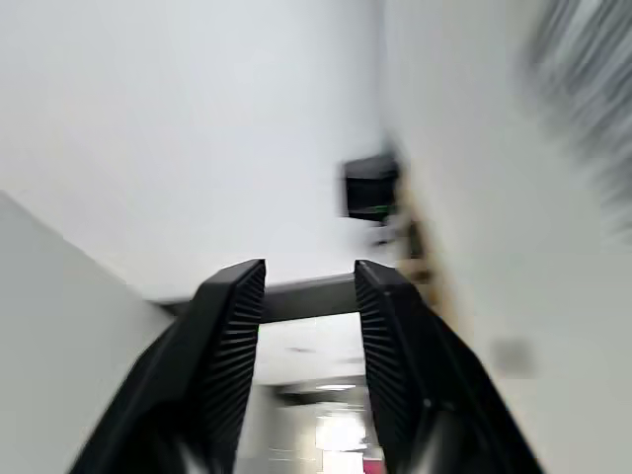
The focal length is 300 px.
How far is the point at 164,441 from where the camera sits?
0.185 feet

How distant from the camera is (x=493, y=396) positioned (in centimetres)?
5.6

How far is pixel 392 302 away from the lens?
6.7 centimetres

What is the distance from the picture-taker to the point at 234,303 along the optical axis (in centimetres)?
7.0

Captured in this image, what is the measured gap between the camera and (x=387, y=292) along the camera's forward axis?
70 millimetres
